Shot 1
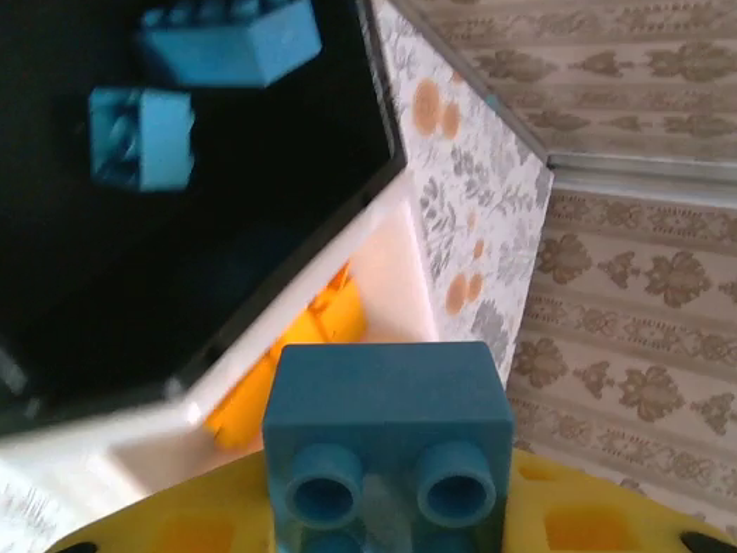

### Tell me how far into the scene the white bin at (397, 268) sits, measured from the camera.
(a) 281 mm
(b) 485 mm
(a) 281 mm

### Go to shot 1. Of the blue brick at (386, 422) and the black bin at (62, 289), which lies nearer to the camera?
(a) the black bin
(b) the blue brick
(b) the blue brick

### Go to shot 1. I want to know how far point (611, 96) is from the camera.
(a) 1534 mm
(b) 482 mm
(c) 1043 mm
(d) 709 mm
(b) 482 mm

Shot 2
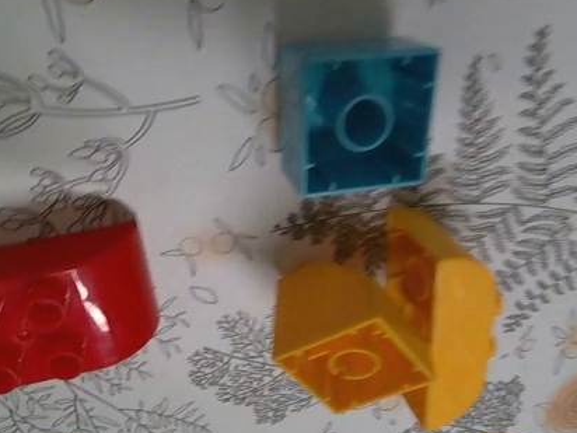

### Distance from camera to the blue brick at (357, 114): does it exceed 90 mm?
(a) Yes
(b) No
(a) Yes

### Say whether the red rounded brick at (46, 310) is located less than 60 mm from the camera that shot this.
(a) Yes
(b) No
(b) No

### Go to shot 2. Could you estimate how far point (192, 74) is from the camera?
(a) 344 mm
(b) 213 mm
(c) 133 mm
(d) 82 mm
(c) 133 mm

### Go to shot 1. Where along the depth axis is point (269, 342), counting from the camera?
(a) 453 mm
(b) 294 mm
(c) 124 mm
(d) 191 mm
(d) 191 mm

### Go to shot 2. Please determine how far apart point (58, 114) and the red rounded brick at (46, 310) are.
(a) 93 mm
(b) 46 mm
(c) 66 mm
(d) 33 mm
(b) 46 mm

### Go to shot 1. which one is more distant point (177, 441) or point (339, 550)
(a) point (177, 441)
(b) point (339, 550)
(a) point (177, 441)

